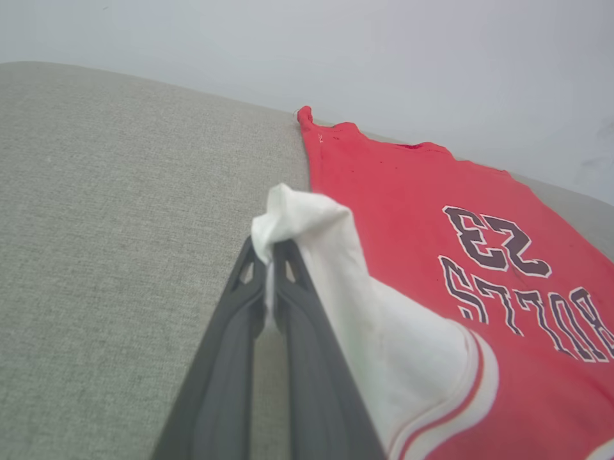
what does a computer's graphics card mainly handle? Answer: rendering images and video
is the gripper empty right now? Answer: no, it's pinching some white cloth.
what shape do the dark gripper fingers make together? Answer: they taper upward to a narrow point, like an upside-down v.
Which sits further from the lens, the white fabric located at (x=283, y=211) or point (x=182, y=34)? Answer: point (x=182, y=34)
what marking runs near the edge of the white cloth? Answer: red stripes
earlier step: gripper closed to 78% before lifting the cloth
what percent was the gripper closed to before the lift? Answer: 78%
